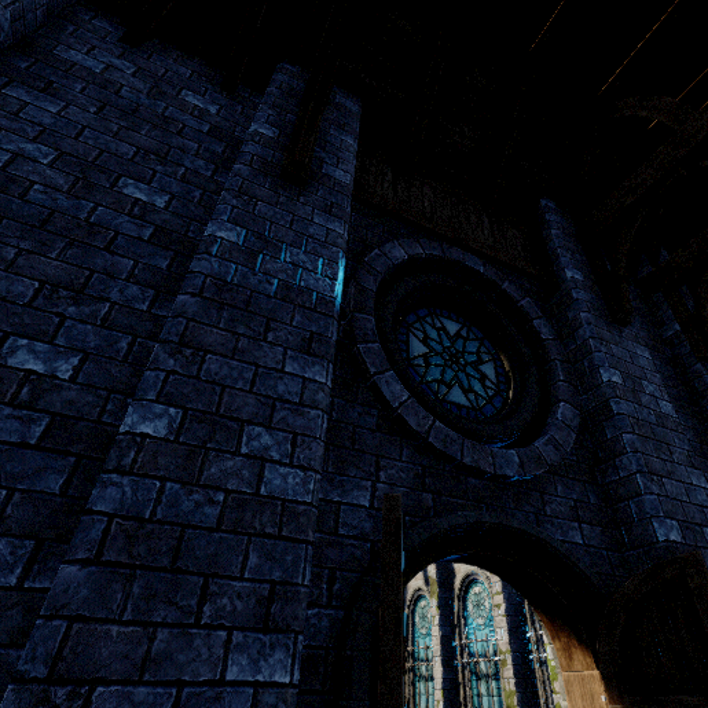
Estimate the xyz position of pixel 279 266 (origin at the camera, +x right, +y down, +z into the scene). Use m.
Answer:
(-0.52, -0.64, 3.19)

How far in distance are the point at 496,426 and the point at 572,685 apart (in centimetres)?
190

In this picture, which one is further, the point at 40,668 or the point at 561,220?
the point at 561,220

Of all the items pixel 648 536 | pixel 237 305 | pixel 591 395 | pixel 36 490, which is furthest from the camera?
pixel 591 395

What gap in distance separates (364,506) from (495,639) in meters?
10.9

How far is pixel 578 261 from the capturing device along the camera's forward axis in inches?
212

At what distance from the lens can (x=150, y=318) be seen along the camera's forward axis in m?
2.90

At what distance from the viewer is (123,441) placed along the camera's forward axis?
2.19 meters

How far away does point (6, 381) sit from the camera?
2390 millimetres

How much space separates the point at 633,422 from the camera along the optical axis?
156 inches

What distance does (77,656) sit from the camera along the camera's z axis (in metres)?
1.74

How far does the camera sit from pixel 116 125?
145 inches

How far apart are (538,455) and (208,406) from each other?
105 inches

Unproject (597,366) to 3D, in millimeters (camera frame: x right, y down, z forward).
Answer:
(2517, 124, 4352)

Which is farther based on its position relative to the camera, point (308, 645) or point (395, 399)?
point (395, 399)

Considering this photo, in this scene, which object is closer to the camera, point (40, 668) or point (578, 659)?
point (40, 668)

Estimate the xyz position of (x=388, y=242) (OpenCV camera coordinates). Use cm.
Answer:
(38, -118, 456)

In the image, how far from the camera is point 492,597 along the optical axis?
38.3ft

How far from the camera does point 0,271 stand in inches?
106

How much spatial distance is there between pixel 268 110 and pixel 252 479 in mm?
3569

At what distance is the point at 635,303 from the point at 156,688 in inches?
270

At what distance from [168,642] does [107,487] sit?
687 millimetres

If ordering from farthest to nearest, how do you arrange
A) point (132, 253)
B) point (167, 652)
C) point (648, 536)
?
1. point (648, 536)
2. point (132, 253)
3. point (167, 652)
